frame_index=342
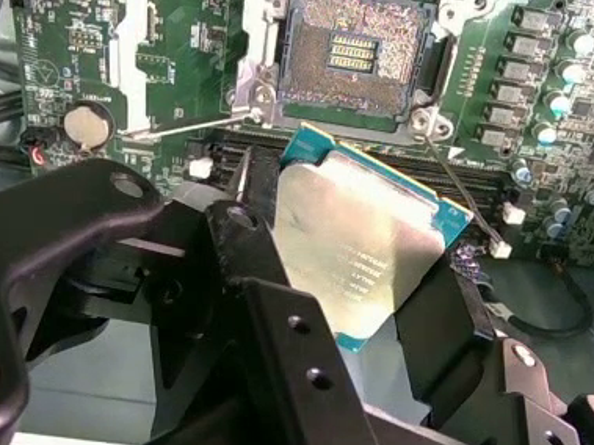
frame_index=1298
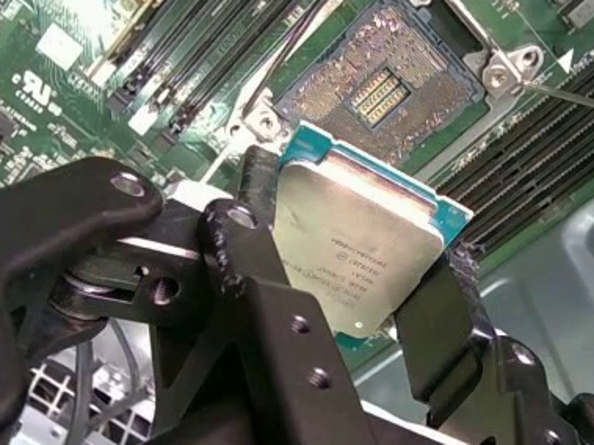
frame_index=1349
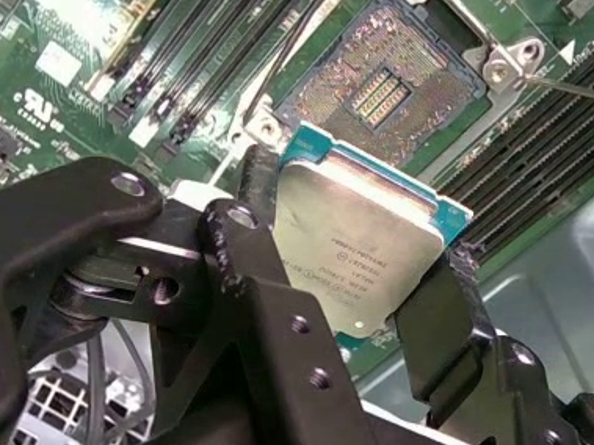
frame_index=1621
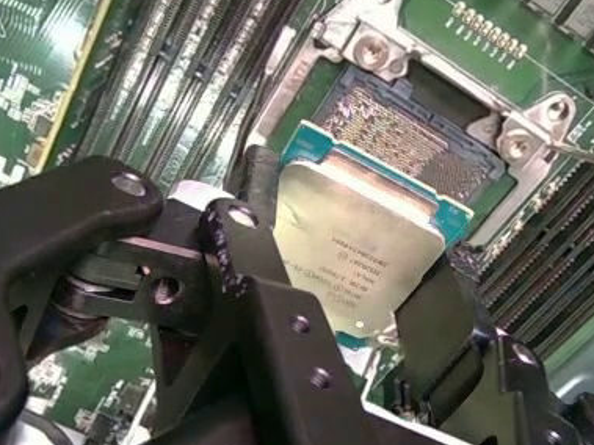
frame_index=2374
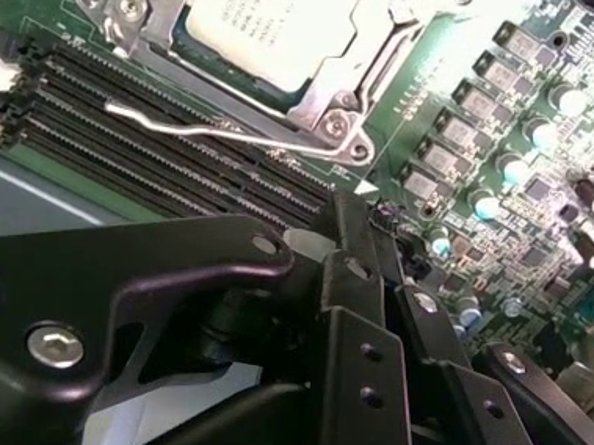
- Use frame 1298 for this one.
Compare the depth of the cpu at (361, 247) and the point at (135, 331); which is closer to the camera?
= cpu at (361, 247)
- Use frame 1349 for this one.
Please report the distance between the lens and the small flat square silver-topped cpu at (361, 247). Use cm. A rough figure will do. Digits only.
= 14
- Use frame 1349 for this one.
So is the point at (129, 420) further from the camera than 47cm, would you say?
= no
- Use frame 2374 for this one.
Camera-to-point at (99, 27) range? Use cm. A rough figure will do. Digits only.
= 19
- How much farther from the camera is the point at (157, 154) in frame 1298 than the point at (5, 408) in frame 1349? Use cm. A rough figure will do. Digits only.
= 19
